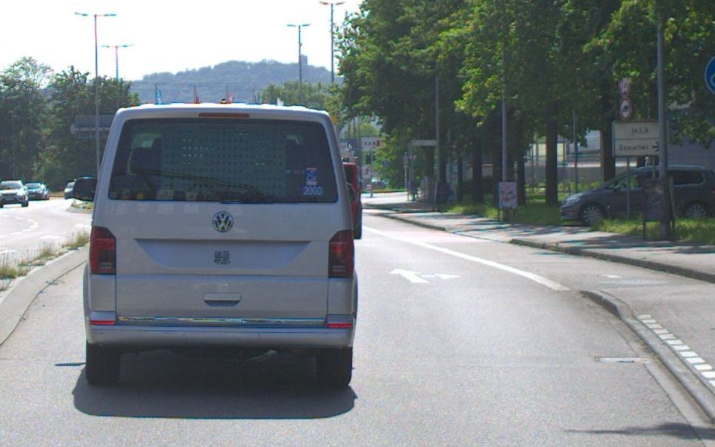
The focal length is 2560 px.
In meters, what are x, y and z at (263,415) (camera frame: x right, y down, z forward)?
(-0.59, 1.19, 16.01)

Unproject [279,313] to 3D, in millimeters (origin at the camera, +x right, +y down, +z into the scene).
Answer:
(-496, 563, 16264)

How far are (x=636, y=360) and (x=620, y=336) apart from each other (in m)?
3.10

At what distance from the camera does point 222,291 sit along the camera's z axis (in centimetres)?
1621

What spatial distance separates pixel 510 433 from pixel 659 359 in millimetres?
6799

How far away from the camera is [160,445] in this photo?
46.4 feet

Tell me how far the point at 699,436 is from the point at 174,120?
388 centimetres

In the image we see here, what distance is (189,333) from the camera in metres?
16.3

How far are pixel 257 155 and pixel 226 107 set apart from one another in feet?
1.49

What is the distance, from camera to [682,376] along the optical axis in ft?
65.2

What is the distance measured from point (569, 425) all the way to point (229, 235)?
2449 mm

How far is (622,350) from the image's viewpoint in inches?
889

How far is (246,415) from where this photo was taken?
15998mm

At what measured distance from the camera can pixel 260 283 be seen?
1624 cm

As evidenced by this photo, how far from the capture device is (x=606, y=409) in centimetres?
1690

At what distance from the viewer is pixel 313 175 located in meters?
16.4

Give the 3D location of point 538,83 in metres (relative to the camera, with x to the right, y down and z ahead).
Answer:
(5.63, -4.34, 80.10)

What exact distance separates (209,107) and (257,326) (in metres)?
1.47
